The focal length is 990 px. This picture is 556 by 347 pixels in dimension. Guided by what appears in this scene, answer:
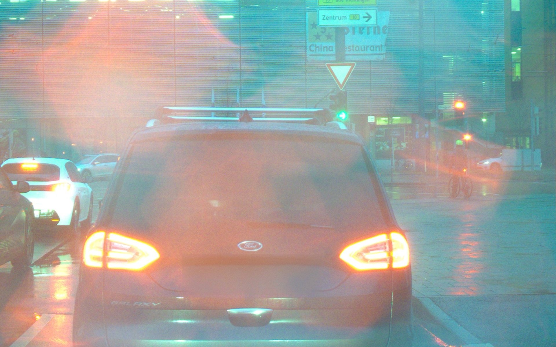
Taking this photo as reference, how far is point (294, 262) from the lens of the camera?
4.74 meters

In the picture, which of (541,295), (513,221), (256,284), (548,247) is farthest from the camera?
(513,221)

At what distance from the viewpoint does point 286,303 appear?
4.73 meters

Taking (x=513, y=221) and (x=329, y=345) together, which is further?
(x=513, y=221)

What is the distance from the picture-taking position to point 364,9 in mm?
27025

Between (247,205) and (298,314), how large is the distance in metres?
0.57

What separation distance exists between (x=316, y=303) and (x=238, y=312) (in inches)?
14.7

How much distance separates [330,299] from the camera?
15.5 feet

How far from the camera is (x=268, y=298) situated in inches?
185

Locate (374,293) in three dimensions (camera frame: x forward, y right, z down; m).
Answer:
(4.75, 0.47, 0.59)

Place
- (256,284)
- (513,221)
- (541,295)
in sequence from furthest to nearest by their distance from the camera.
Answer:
(513,221) → (541,295) → (256,284)

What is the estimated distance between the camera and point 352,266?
4.82 m

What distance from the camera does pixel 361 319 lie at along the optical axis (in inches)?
189

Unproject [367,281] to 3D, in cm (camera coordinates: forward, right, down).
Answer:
(484, 45, 54)

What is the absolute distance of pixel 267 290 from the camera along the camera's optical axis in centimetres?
473

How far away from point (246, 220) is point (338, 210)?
0.44m

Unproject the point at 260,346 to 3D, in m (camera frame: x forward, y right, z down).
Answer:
(4.66, -0.07, 0.83)

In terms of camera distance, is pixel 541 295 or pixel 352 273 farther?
pixel 541 295

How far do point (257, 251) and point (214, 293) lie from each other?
282 mm

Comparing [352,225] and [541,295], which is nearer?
[352,225]

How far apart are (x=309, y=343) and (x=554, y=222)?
1488 cm

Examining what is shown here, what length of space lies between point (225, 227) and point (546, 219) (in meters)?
15.6

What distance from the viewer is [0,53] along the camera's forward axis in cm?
2585
